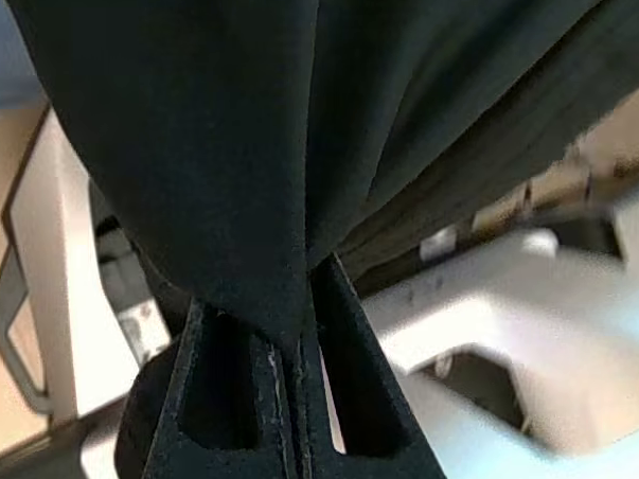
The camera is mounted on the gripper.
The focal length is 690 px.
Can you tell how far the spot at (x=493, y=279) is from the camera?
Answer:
It's roughly 14.4 in from the lens.
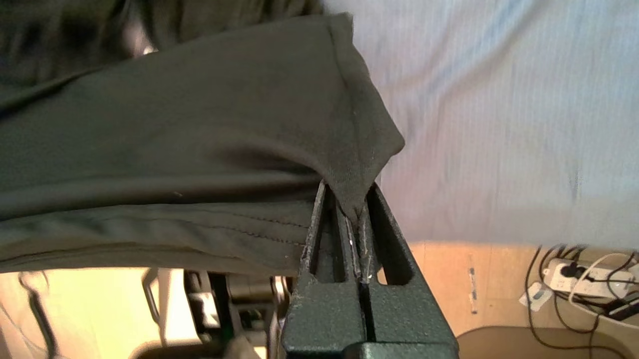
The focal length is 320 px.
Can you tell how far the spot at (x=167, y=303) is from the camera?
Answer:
It's roughly 31.5 in from the lens.
